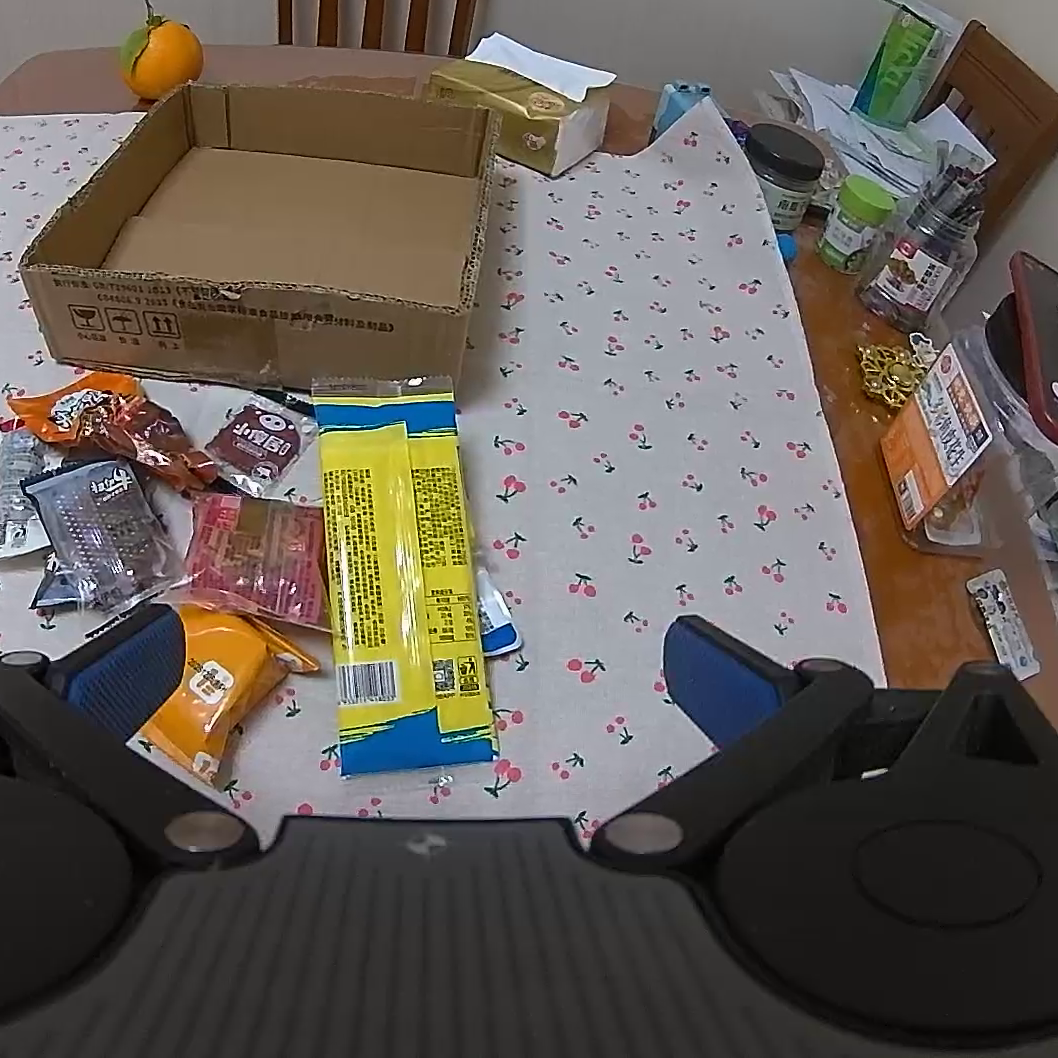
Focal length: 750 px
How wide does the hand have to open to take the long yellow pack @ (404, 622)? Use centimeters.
~6.3 cm.
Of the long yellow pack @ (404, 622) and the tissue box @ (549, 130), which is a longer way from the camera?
The tissue box.
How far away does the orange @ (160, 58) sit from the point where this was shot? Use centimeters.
~59.7 cm.
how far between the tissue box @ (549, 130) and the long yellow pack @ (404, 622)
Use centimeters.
~42.2 cm.
